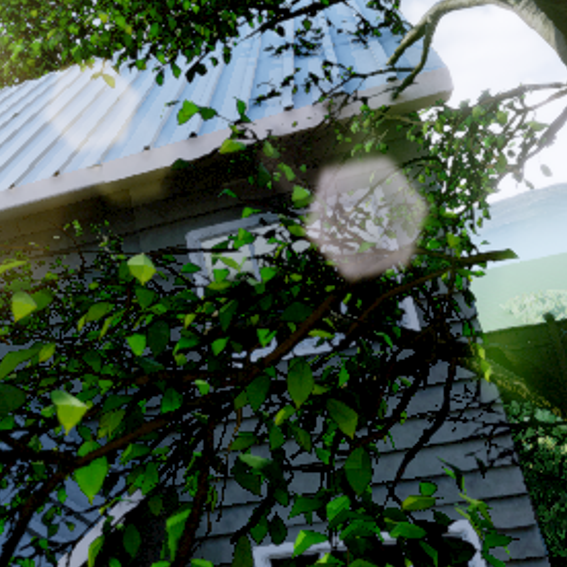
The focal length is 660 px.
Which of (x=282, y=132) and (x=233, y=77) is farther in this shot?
(x=233, y=77)

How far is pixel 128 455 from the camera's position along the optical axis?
1.59 m

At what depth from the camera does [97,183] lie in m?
6.15

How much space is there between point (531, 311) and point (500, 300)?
11044 mm

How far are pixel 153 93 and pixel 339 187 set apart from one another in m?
3.12

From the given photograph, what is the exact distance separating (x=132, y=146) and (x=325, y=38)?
2.90 metres

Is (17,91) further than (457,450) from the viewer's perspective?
Yes

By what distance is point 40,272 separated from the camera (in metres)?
6.94

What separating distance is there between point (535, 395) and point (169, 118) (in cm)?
490

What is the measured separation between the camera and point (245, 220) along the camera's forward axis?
259 inches

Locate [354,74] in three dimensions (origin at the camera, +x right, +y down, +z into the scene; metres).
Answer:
(0.61, -1.86, 5.62)

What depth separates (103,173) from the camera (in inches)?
241

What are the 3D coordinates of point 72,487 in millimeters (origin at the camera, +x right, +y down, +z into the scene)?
(-1814, 1657, 5845)

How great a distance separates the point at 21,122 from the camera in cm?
868

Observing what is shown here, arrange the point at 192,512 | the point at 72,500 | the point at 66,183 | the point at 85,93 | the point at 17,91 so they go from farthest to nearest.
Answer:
the point at 17,91
the point at 85,93
the point at 66,183
the point at 72,500
the point at 192,512

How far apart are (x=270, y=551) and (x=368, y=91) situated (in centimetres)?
434

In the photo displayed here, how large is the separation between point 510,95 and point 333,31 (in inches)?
198

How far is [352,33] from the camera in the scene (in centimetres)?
739

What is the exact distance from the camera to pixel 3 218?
267 inches

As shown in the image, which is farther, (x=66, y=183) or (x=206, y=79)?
(x=206, y=79)

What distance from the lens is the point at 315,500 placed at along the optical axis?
1235mm

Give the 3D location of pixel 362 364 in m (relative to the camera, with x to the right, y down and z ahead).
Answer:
(0.21, 0.20, 1.96)

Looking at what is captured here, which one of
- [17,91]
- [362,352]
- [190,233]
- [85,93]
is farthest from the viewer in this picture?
[17,91]
